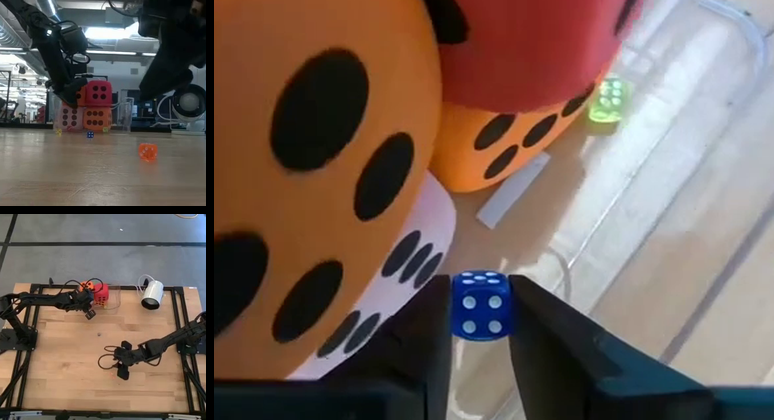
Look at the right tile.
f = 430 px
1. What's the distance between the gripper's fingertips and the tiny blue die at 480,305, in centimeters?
It's 1 cm.
